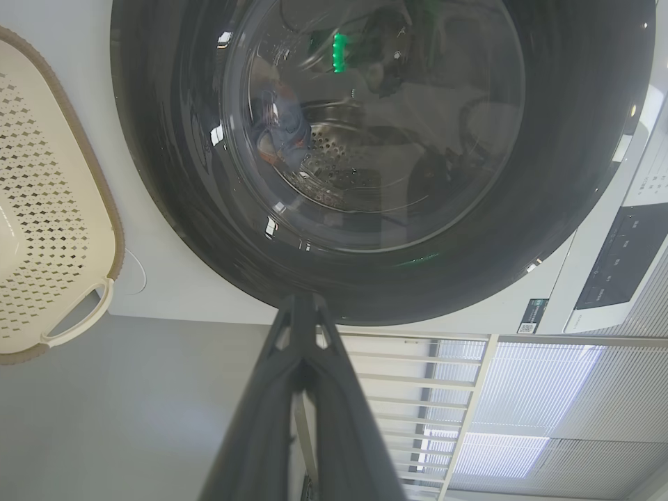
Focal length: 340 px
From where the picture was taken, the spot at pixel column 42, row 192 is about 38.7 cm away.
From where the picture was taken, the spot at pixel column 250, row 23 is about 30.3 cm away.
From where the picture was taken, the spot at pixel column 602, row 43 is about 24.9 cm away.
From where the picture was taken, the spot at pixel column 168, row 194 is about 35.3 cm away.
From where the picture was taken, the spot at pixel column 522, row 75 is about 29.3 cm away.
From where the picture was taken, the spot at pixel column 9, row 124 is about 34.3 cm away.
